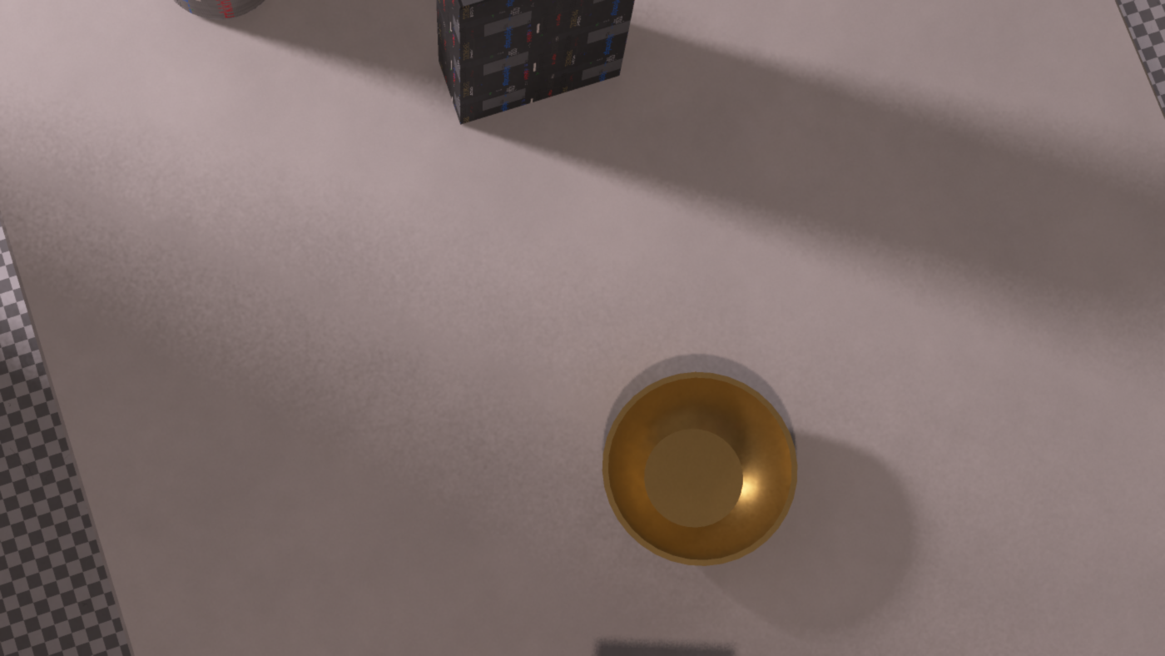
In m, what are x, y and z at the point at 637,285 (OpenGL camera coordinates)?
(0.029, 0.023, -1.156)

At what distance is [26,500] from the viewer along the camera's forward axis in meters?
1.73

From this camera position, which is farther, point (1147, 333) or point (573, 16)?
point (1147, 333)

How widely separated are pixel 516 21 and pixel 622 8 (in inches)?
2.44

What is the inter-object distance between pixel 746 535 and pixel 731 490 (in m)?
0.03

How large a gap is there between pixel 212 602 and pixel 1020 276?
1.503 ft

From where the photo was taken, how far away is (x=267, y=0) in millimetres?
1181

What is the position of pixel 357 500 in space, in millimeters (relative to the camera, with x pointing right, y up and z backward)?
(-116, -89, -1122)

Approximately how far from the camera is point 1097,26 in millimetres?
1202

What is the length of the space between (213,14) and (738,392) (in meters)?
0.35

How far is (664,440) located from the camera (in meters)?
1.13

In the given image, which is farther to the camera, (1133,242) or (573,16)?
(1133,242)

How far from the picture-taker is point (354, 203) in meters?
1.16

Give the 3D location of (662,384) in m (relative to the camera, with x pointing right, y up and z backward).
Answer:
(0.041, -0.029, -1.108)

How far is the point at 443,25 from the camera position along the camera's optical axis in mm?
1097

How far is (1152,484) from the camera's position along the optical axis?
1146 mm

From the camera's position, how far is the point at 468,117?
1.16m

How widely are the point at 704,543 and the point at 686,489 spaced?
3.1 centimetres

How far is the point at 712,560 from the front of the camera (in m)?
1.09

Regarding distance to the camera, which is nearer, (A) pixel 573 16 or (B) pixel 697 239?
(A) pixel 573 16

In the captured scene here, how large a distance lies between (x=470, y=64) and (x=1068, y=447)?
1.222ft
